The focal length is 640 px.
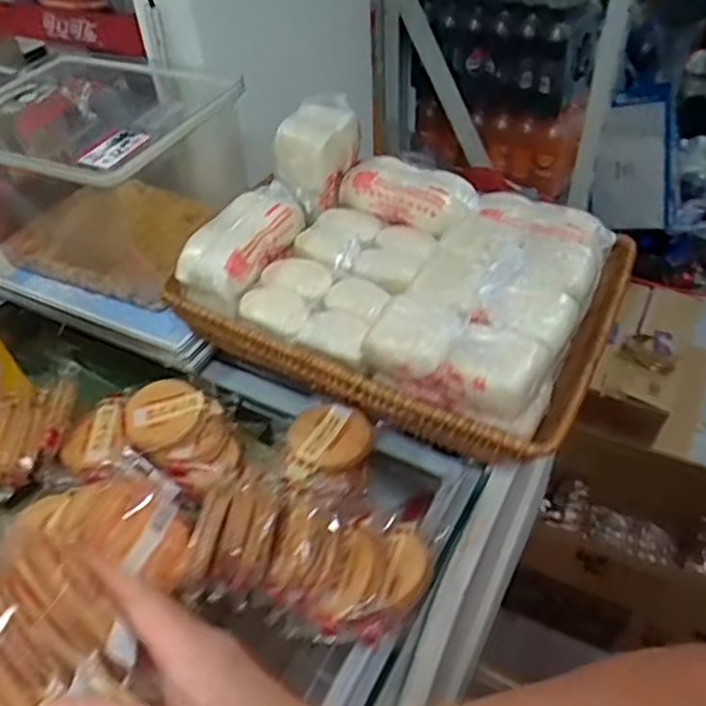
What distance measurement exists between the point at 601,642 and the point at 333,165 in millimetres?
997

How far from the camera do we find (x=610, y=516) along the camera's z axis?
1.244 metres

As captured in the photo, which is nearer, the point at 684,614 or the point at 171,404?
the point at 171,404

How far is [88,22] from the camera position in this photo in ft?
3.458

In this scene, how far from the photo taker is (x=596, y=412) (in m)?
1.317

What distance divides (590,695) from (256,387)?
1.725 feet

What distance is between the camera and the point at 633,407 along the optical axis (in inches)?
49.84

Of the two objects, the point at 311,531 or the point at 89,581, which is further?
the point at 311,531

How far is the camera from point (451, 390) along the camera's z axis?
570 mm

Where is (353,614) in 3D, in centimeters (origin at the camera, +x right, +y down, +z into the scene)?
(0.0, 20.3, 49.9)

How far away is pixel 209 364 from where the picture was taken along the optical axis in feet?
2.544

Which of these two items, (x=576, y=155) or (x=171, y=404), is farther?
(x=576, y=155)

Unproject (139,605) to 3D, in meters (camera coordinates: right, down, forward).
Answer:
(-0.091, 0.108, 0.274)

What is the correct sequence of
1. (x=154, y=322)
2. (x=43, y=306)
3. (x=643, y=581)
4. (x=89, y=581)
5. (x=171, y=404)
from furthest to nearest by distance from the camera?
(x=643, y=581)
(x=43, y=306)
(x=154, y=322)
(x=171, y=404)
(x=89, y=581)

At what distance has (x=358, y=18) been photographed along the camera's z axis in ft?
3.546

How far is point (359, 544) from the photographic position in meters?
0.532

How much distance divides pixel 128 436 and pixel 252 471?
0.149 metres

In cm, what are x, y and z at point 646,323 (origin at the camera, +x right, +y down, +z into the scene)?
(63.7, -6.4, 139.3)

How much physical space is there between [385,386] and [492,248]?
7.13 inches

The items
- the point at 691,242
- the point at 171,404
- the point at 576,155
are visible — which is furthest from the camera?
the point at 691,242

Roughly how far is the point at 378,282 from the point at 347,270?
0.038m

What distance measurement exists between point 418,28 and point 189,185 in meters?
0.606

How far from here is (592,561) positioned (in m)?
1.039
